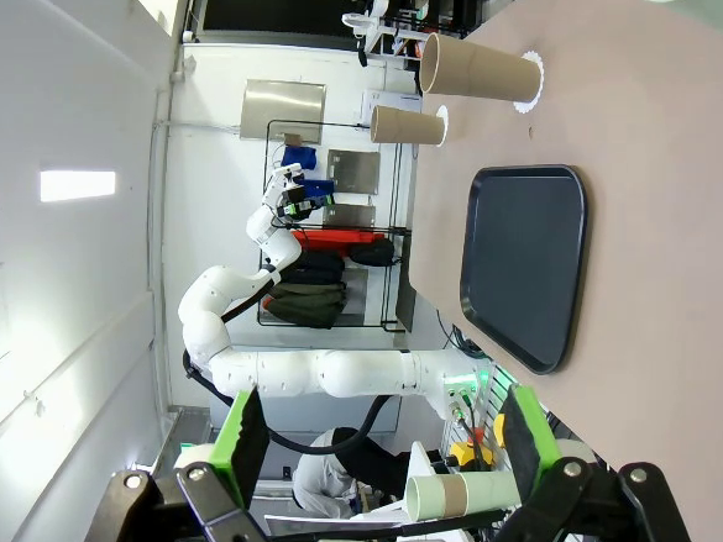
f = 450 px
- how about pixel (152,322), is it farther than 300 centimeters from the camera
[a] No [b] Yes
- [b]
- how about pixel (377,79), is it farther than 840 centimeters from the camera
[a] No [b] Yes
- [a]
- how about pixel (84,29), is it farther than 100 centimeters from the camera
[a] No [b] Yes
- [b]
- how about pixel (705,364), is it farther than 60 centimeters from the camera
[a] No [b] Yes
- [a]
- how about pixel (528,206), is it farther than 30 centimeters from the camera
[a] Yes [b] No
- [a]
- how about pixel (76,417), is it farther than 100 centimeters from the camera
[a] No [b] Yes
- [b]
